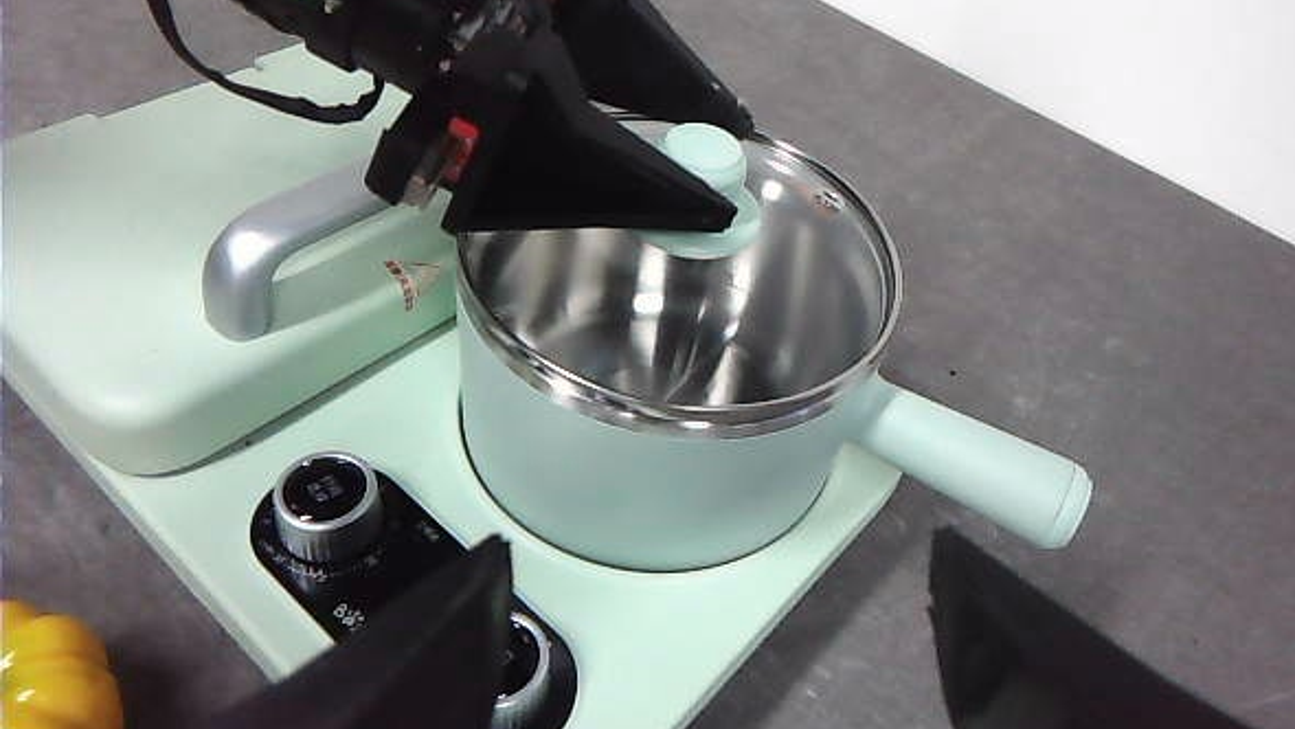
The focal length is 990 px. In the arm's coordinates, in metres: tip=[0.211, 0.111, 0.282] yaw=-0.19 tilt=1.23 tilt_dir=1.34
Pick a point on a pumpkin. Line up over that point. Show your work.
Pumpkin: pixel (60, 727)
Where the gripper would land: below the picture
Gap right in the picture ≈ -0.170 m
Gap up in the picture ≈ 0.071 m
Picture right, in the arm's axes = (cos(yaw), sin(yaw)) = (cos(-0.19), sin(-0.19)) = (0.982, -0.189)
Picture up, in the arm's axes = (-sin(yaw), cos(yaw)) = (0.189, 0.982)
Move = gap right × picture right + gap up × picture up = -0.170 × (0.982, -0.189) + 0.071 × (0.189, 0.982) = (-0.154, 0.102) m
Goal = tip + move = (0.211, 0.111) + (-0.154, 0.102) = (0.057, 0.213) m
Length of the move = √((-0.154)² + 0.102²) = 0.185 m
Lined up before moving (within 0.02 m)? 0.185 ≥ 0.02, so no
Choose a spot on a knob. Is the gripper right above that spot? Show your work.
Knob: pixel (330, 490)
Where the gripper would land: below the picture
Gap right in the picture ≈ -0.109 m
Gap up in the picture ≈ 0.143 m
Picture right, in the arm's axes = (cos(yaw), sin(yaw)) = (cos(-0.19), sin(-0.19)) = (0.982, -0.189)
Picture up, in the arm's axes = (-sin(yaw), cos(yaw)) = (0.189, 0.982)
Move = gap right × picture right + gap up × picture up = -0.109 × (0.982, -0.189) + 0.143 × (0.189, 0.982) = (-0.080, 0.161) m
Goal = tip + move = (0.211, 0.111) + (-0.080, 0.161) = (0.131, 0.272) m
Length of the move = √((-0.080)² + 0.161²) = 0.180 m
Lined up (within 0.02 m)? 0.180 ≥ 0.02, so no
